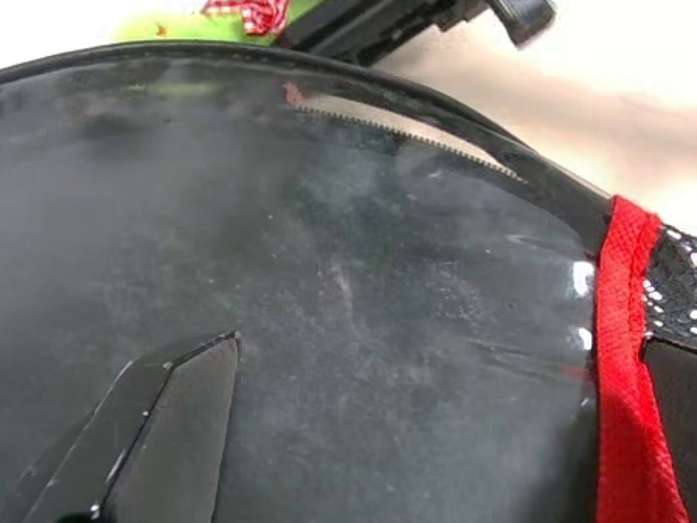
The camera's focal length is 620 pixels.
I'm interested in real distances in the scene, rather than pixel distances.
Input: How far off is pixel [539, 463] from pixel [590, 308]? Tell me briefly.
Output: Somewhere around 4.1 cm.
Input: How far off is pixel [202, 273] from pixel [345, 142]? Tell me briefly.
Output: Somewhere around 5.2 cm.
Input: How far off is pixel [606, 145] from pixel [663, 124]? Tell me briefly.
Output: Somewhere around 3.4 cm.
Input: Please tell me the depth of pixel [606, 145] as seen from the camera. Tell me briefly.
Output: About 20.5 cm from the camera.
Input: closest to cam between pixel [202, 273] and pixel [663, 124]? Answer in a sentence.
Output: The nearer one is pixel [202, 273].
Input: depth from camera for pixel [345, 142]
Tell me briefly.
Output: Maybe 15.5 cm.
Input: is pixel [539, 463] further away than 4 cm from cam
Return a boolean.
Output: True
Input: Give me the range from the camera to pixel [278, 152]. Tell me briefly.
Output: Estimated at 15.2 cm.
